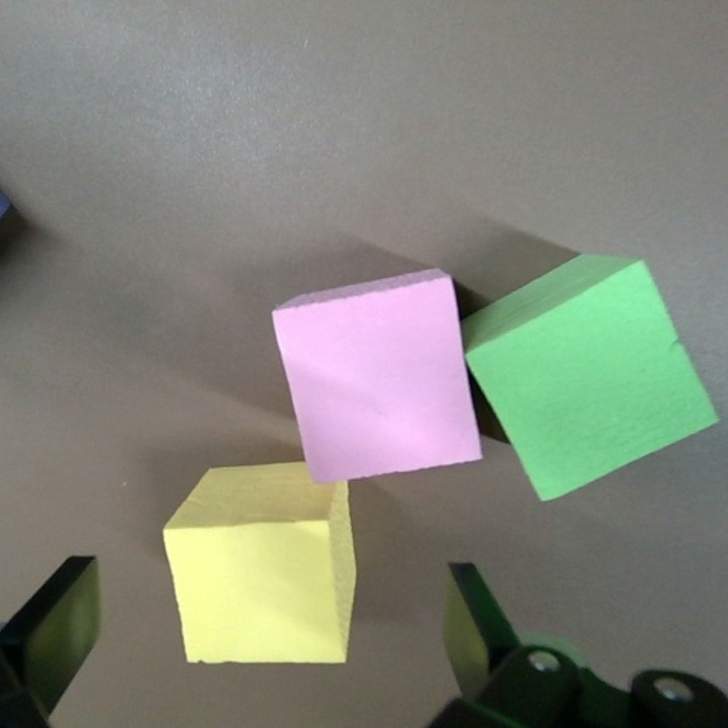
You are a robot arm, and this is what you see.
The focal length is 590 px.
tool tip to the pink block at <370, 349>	0.082 metres
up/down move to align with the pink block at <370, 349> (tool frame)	up by 0.066 metres
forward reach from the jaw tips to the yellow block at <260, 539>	0.052 metres
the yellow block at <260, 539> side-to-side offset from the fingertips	left by 0.008 metres
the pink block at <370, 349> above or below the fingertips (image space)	above
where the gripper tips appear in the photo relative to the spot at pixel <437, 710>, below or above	above
